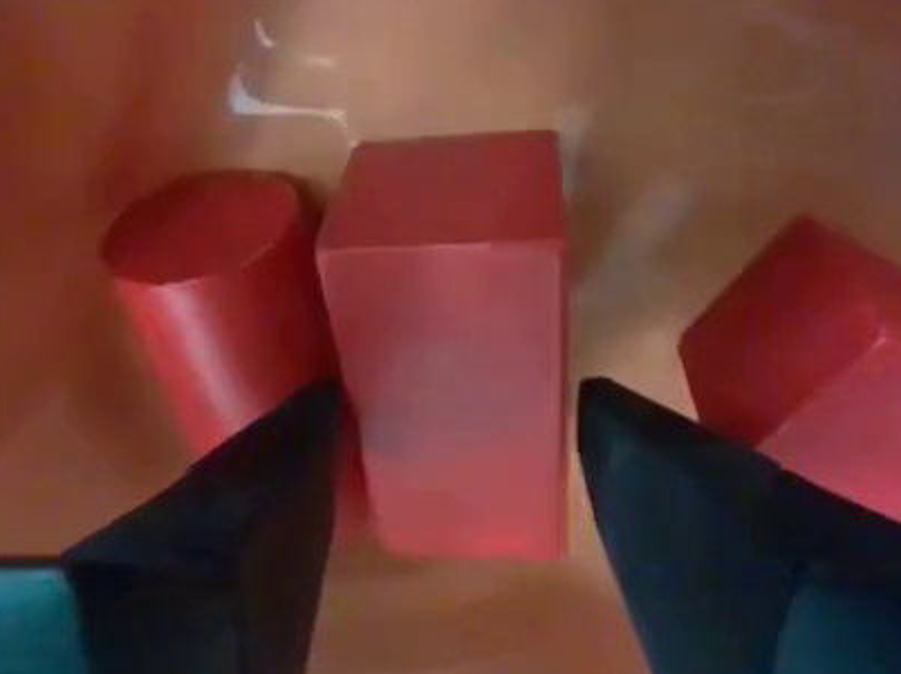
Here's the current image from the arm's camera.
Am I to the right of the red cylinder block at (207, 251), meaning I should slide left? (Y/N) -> Y
